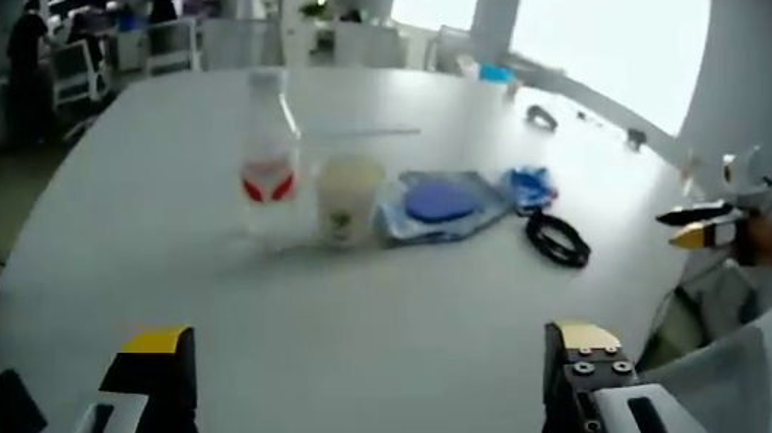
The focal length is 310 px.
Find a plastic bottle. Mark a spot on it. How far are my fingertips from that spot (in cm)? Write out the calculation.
Where the fingertips would meet: at (354, 317), depth ≈ 12.4 cm
Plastic bottle: at (270, 134), depth ≈ 24.0 cm
Forward = object depth - fingertip depth = 24.0 - 12.4 = 11.6 cm
Right of the fingertips ≈ -7.0 cm
Down from the fingertips ≈ -10.1 cm
Distance = √(forward² + right² + down²) = √(11.6² + (-7.0)² + (-10.1)²) = 16.9 cm
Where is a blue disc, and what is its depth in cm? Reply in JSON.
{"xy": [434, 200], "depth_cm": 40.1}
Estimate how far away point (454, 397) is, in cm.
19.9
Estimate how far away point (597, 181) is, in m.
0.59
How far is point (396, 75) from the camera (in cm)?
108.6
